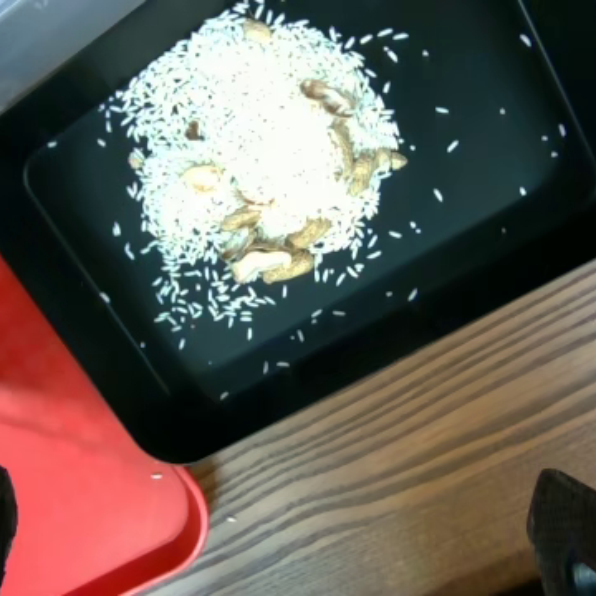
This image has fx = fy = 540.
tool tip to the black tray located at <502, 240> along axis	7.1 in
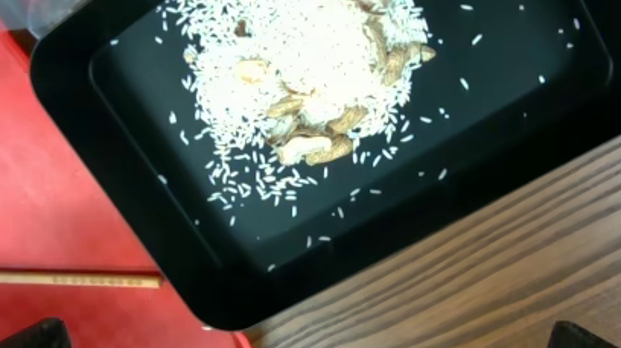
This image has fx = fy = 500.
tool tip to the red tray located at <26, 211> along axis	7.8 in
